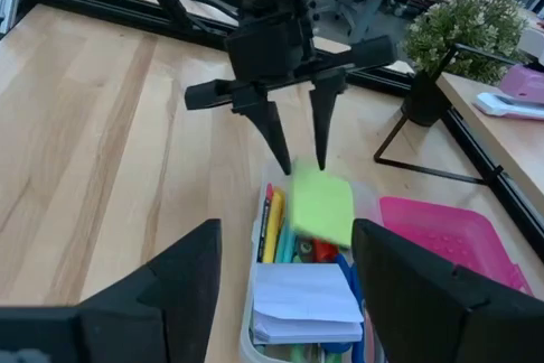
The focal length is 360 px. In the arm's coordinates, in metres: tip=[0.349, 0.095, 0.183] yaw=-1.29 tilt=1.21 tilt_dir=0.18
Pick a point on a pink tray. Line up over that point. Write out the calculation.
Pink tray: pixel (449, 230)
Where the gripper would land: below the image
Offset right in the image ~ 0.284 m
Offset up in the image ~ 0.200 m
Image right, in the arm's axes = (cos(yaw), sin(yaw)) = (cos(-1.29), sin(-1.29)) = (0.277, -0.961)
Image up, in the arm's axes = (-sin(yaw), cos(yaw)) = (0.961, 0.277)
Move = offset right * image right + offset up * image up = 0.284 * (0.277, -0.961) + 0.200 * (0.961, 0.277) = (0.271, -0.218) m
Target = tip + move = (0.349, 0.095) + (0.271, -0.218) = (0.620, -0.123) m
Distance to move = sqrt(0.271**2 + (-0.218)**2) = 0.348 m
Lined up before the move (within 0.02 m)? 0.348 >= 0.02, so no
